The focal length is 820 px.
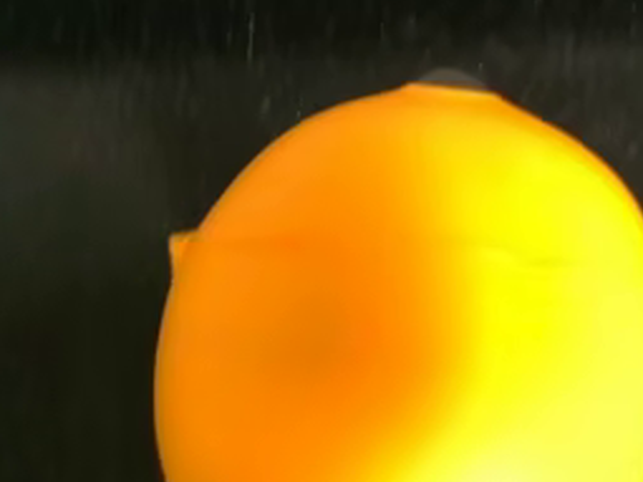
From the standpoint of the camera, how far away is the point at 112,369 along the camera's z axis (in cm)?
22.5

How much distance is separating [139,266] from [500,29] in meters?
0.12

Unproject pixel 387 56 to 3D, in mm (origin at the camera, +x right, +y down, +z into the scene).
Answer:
(19, -52, 234)

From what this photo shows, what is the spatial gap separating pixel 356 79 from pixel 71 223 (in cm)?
9.1

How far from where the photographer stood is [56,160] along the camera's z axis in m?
0.24

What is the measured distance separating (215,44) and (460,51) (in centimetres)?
7.1

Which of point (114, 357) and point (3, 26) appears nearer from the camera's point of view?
point (114, 357)

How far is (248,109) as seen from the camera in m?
0.24

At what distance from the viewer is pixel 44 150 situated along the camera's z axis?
24.7 cm

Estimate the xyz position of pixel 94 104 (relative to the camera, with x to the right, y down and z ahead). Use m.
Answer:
(-0.066, -0.040, 0.247)

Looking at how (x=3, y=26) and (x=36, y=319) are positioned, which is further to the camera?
(x=3, y=26)

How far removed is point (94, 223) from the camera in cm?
23.8

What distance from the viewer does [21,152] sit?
0.813 ft

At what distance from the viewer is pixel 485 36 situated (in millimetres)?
231

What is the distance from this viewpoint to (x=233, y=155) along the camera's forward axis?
0.23 meters

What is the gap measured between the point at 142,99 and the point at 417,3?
84 mm
